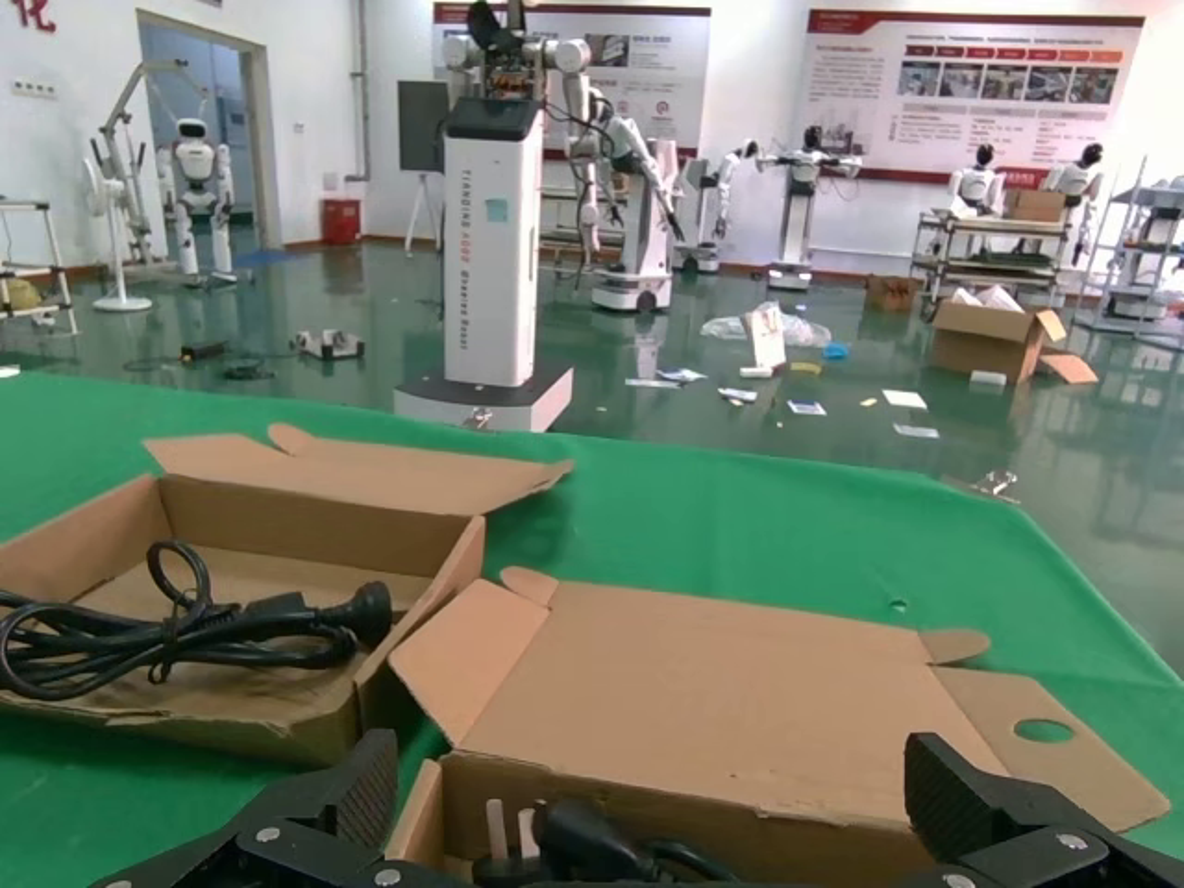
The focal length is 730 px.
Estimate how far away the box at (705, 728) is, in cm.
32.9
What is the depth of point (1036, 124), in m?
6.063
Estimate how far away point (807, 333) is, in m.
4.950
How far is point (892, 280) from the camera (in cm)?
630.3
